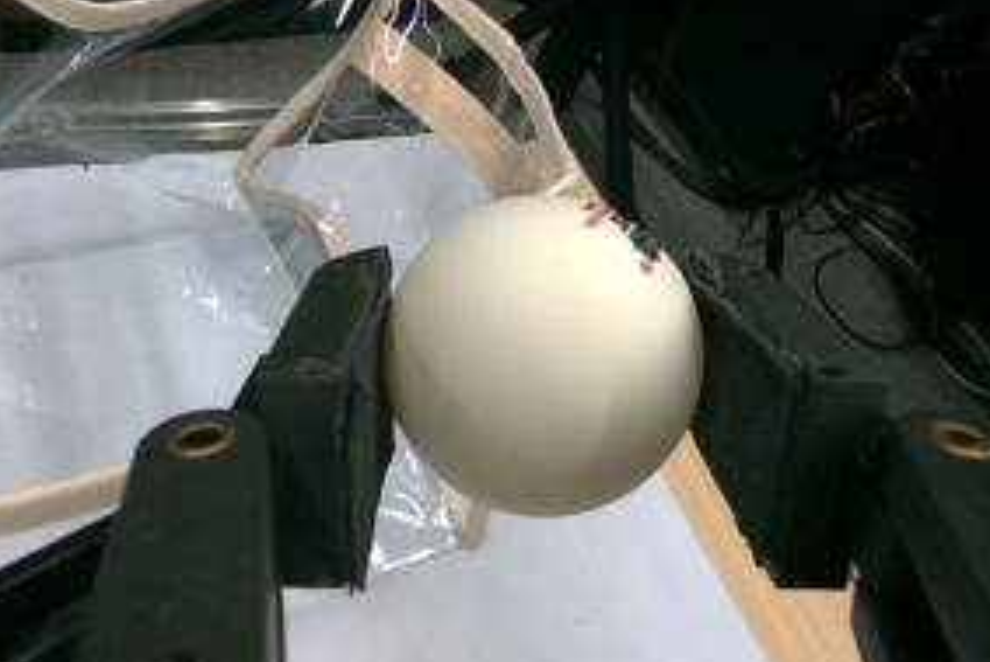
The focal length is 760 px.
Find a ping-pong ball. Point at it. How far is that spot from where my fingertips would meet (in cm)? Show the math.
Where the fingertips would meet: at (534, 309), depth ≈ 11.2 cm
Ping-pong ball: at (543, 327), depth ≈ 8.4 cm
Ahead = object depth − fingertip depth = 8.4 − 11.2 = -2.8 cm
Right of the fingertips ≈ -0.1 cm
Down from the fingertips ≈ 0.0 cm
Straight-line distance = √(ahead² + right² + down²) = √((-2.8)² + (-0.1)² + 0.0²) = 2.8 cm
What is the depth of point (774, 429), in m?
0.07
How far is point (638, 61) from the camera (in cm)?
153.3
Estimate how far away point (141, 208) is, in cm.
41.3
